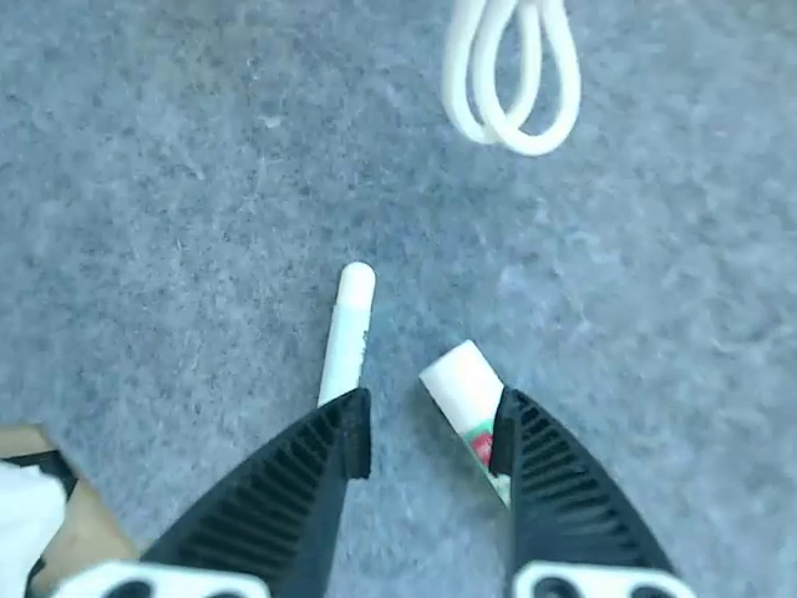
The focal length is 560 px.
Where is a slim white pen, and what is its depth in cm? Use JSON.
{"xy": [350, 324], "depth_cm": 17.8}
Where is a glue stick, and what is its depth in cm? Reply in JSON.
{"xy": [461, 380], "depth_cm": 16.6}
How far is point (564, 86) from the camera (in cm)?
19.3
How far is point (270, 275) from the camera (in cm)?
19.2
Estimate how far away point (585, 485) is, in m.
0.096
